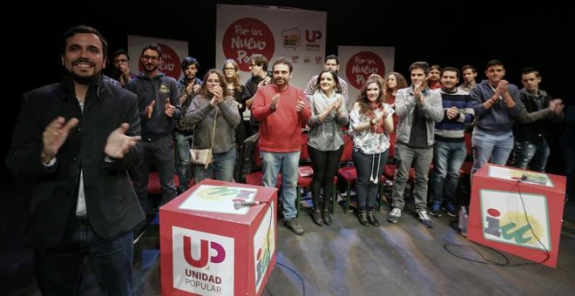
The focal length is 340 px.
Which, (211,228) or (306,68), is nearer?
(211,228)

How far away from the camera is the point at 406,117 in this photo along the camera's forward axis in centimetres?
327

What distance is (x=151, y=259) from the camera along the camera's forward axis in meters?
2.54

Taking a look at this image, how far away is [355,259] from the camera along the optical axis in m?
2.63

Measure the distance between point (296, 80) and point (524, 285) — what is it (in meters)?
3.52

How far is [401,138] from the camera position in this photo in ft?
10.9

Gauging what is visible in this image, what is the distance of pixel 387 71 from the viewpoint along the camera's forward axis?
5352mm

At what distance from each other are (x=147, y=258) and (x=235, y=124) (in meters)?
1.22

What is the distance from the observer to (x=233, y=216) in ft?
5.73

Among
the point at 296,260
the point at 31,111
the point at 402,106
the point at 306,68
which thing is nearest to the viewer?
the point at 31,111

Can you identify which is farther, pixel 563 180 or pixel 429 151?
pixel 429 151

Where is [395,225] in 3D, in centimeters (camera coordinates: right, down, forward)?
(104, 75, 329)

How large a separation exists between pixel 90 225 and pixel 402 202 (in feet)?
9.51

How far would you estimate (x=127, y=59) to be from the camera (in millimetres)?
3121

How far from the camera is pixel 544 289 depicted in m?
2.28

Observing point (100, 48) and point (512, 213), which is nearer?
point (100, 48)

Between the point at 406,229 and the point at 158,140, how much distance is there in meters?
2.36

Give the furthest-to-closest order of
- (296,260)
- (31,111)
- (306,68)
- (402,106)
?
(306,68), (402,106), (296,260), (31,111)

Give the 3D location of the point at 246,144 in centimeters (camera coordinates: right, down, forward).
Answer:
(-40, -4, 335)

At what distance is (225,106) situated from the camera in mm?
2703

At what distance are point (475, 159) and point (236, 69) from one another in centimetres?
261

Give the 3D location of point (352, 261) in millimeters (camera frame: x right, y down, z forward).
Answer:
(497, 871, 2605)

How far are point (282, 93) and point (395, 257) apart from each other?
161cm
